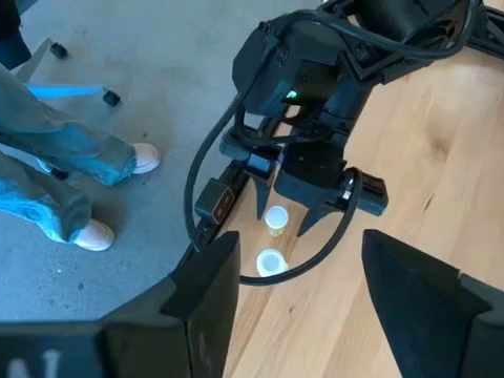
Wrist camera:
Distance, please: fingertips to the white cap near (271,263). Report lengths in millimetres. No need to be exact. around 275 millimetres
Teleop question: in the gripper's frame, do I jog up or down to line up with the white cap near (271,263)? down
